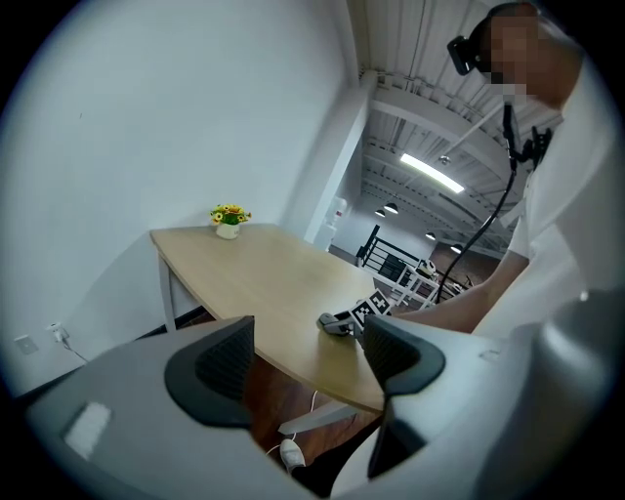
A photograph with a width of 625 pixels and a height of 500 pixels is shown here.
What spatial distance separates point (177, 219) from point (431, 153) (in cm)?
383.4

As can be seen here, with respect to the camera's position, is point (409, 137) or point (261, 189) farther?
point (409, 137)

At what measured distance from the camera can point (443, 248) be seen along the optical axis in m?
3.794

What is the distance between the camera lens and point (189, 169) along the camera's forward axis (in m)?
0.490

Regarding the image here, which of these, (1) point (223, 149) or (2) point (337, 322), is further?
(1) point (223, 149)

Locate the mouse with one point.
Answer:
(335, 321)

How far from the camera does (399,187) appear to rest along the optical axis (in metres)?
3.996

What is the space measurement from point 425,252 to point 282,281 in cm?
509.9

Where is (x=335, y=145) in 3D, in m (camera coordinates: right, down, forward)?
(0.237, -1.111, 1.388)

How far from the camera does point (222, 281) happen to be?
1.392 ft

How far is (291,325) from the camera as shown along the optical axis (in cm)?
39.3

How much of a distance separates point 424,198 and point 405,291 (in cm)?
293.7

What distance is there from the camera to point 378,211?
13.786 ft

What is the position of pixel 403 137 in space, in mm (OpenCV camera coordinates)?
(1780, -2209, 2217)

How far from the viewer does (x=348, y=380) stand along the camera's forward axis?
11.30 inches

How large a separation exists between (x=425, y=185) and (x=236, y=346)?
4.812 meters

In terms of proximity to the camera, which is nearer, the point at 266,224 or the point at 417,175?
the point at 266,224

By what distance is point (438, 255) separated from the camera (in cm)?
387.3
